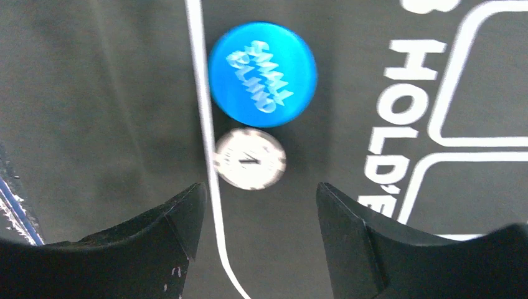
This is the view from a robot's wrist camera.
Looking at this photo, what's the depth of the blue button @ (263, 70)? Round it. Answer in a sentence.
The estimated depth of the blue button @ (263, 70) from the camera is 13 centimeters.
